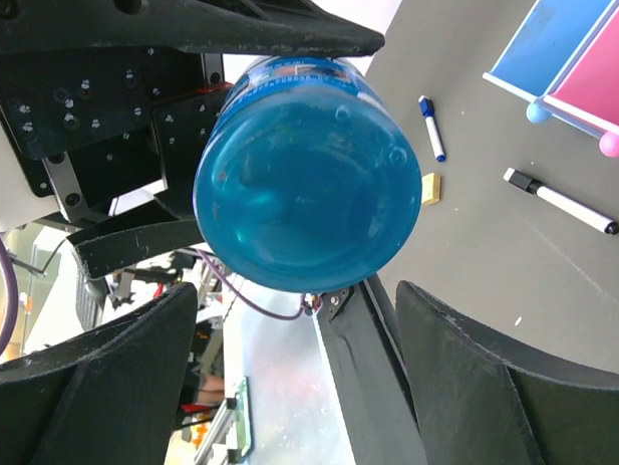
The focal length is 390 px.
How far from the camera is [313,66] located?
0.117 metres

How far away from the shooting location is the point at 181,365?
4.94 inches

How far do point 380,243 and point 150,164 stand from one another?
4.95 inches

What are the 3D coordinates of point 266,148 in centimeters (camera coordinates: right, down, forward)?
(-1.1, -2.1, 10.0)

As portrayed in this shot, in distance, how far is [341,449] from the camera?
1.657 feet

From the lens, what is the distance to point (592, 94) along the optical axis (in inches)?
10.91

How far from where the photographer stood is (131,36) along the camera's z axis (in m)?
0.122

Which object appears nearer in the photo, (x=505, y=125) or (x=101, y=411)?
(x=101, y=411)

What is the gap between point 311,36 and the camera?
0.126 meters

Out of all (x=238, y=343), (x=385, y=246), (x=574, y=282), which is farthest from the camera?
(x=238, y=343)

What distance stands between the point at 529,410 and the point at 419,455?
0.389 metres

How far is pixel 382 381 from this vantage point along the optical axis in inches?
18.40

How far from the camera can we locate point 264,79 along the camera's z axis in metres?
0.112

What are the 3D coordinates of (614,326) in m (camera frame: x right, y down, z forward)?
(0.209, 0.065, 0.268)

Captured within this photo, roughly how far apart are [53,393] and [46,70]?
117 mm

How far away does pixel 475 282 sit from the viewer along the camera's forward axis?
0.386 meters

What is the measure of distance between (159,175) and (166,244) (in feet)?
0.128

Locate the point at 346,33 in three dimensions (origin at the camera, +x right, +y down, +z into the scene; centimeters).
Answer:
(1.2, -6.5, 12.9)

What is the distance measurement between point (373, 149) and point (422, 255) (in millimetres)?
385

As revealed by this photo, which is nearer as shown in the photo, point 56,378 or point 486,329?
point 56,378

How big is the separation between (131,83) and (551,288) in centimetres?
32.7

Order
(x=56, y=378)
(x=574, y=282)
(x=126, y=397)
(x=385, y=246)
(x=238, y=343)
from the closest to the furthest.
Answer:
(x=56, y=378)
(x=126, y=397)
(x=385, y=246)
(x=574, y=282)
(x=238, y=343)
